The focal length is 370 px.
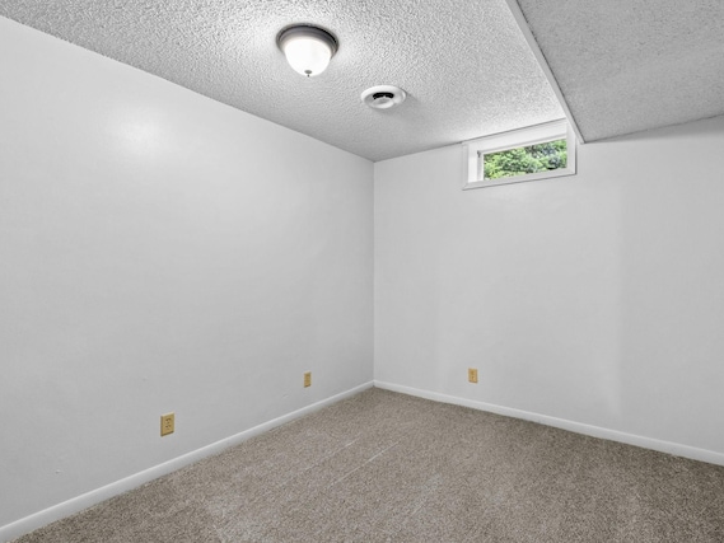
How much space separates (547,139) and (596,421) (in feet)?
6.56

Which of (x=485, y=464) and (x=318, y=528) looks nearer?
(x=318, y=528)

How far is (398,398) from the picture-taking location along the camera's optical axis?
10.6 ft

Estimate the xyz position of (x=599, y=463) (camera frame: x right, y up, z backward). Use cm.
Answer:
(136, -110, -214)

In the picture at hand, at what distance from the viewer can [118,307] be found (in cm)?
190

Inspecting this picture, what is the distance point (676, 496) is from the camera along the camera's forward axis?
6.00ft

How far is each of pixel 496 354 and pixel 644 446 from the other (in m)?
1.03

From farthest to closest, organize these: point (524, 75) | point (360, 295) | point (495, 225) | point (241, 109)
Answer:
point (360, 295) > point (495, 225) > point (241, 109) > point (524, 75)

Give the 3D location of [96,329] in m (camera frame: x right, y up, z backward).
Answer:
(-1.29, -0.29, -1.82)

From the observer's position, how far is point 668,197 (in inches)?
89.0

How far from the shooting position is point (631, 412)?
7.79ft

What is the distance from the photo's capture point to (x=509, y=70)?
1.95 m

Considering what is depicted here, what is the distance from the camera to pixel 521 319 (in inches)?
111

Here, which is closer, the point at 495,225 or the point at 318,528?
the point at 318,528

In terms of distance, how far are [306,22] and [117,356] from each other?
1.81 meters

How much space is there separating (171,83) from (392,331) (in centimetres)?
252

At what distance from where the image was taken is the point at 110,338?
1866 millimetres

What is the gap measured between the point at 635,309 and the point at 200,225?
2759mm

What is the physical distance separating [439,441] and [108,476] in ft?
6.05

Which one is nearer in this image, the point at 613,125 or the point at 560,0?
the point at 560,0

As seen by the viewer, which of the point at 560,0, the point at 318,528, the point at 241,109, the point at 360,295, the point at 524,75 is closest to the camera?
the point at 560,0

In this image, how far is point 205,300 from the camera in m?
2.27

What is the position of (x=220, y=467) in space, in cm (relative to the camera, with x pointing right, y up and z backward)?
(-80, -111, -212)
